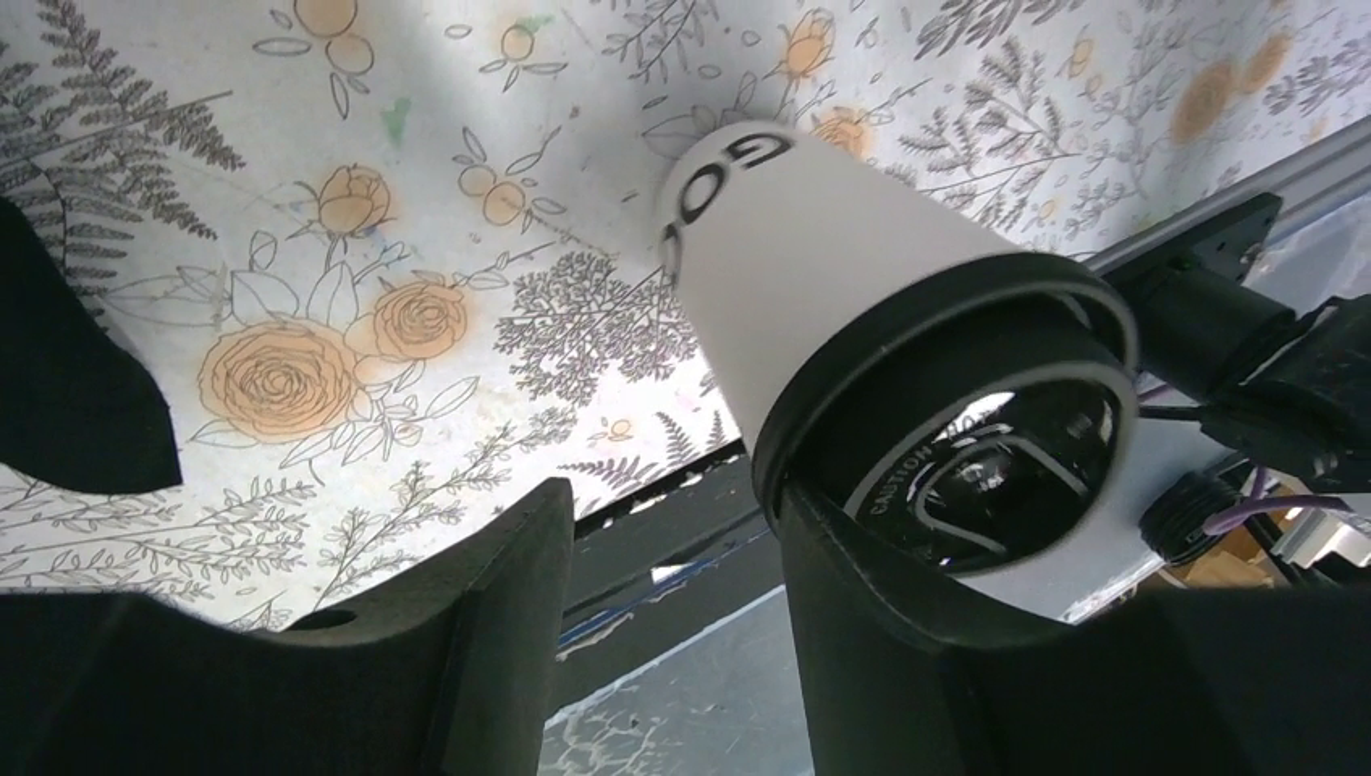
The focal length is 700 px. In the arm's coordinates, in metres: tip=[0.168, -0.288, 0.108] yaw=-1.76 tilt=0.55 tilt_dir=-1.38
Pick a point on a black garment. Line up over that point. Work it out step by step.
Black garment: pixel (88, 437)
Spot straight below the gripper: (527, 284)
Offset right in the image ~ -0.113 m
Offset up in the image ~ 0.001 m
Image right, in the arm's axes = (cos(yaw), sin(yaw)) = (cos(-1.76), sin(-1.76)) = (-0.188, -0.982)
Image up, in the arm's axes = (-sin(yaw), cos(yaw)) = (0.982, -0.188)
Move = offset right * image right + offset up * image up = -0.113 * (-0.188, -0.982) + 0.001 * (0.982, -0.188) = (0.022, 0.111) m
New position = tip + move = (0.168, -0.288) + (0.022, 0.111) = (0.190, -0.177) m
Length of the move = sqrt(0.022**2 + 0.111**2) = 0.113 m
Already lined up (within 0.02 m)? 0.113 >= 0.02, so no
